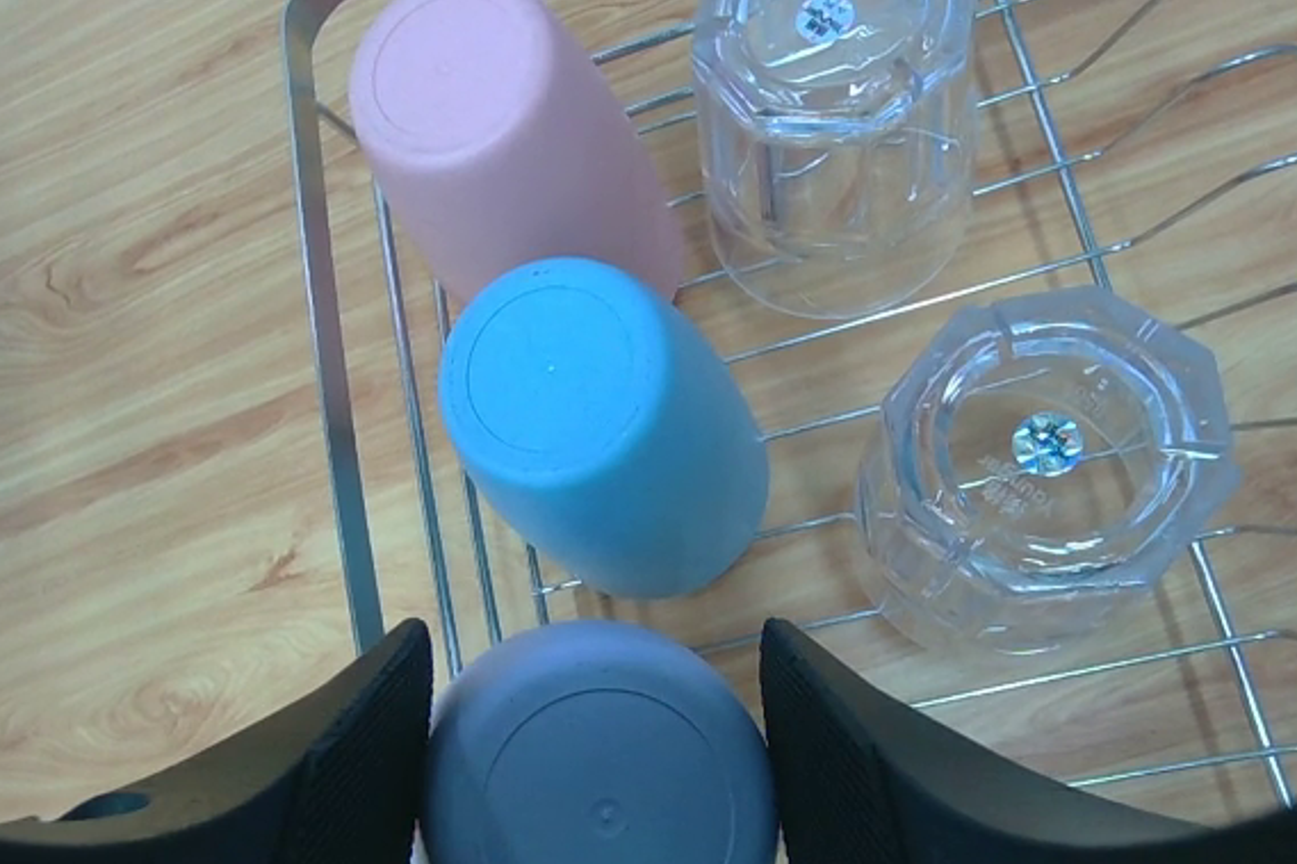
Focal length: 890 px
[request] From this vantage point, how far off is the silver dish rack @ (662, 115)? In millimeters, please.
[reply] 336 millimeters
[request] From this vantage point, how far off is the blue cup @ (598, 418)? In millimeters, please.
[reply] 179 millimeters
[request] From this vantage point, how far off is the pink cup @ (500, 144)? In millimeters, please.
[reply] 197 millimeters
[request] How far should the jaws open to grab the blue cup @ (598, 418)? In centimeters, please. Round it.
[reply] 6 centimeters
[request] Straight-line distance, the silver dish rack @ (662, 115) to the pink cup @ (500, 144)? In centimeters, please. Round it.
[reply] 16 centimeters
